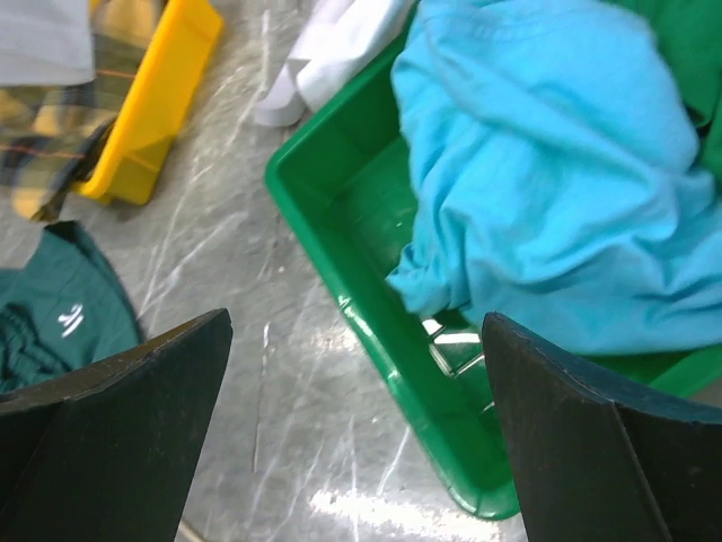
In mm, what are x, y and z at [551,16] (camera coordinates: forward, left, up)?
(187, -77, 107)

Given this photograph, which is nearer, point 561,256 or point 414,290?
point 561,256

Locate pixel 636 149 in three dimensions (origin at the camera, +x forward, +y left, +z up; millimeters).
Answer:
(171, -104, 46)

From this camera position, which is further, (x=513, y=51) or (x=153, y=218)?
(x=153, y=218)

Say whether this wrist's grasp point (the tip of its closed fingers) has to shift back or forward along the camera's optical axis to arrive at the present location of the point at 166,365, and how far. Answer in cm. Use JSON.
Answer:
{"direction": "back", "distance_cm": 4.5}

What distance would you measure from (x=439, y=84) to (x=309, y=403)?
0.217 m

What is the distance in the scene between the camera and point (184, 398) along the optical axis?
11.4 centimetres

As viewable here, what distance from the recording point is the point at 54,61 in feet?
0.862

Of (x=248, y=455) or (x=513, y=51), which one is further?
(x=248, y=455)

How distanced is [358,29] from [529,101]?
136 mm

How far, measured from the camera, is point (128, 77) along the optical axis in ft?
1.508

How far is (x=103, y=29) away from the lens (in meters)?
0.462

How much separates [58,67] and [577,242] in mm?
307

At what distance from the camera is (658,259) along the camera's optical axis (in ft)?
0.563

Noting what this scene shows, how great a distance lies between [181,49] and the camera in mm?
437

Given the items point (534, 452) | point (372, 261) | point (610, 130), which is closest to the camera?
point (534, 452)

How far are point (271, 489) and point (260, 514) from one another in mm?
18

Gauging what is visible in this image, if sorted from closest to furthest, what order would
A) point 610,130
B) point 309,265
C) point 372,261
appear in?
point 610,130
point 372,261
point 309,265

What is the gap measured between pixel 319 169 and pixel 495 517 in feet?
0.764

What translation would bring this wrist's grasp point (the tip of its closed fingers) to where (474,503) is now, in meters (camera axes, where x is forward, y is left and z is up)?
(0.036, -0.049, -0.080)

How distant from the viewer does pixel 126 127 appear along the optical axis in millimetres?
398

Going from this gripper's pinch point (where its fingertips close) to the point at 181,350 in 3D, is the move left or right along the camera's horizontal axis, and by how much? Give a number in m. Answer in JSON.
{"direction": "left", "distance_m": 0.043}

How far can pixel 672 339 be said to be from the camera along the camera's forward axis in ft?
0.564

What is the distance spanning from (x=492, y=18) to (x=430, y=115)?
2.09 inches

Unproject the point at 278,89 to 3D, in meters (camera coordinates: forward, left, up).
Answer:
(0.376, 0.078, 0.152)

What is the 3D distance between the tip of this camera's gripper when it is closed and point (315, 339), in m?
0.174

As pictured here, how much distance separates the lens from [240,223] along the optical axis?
1.252ft
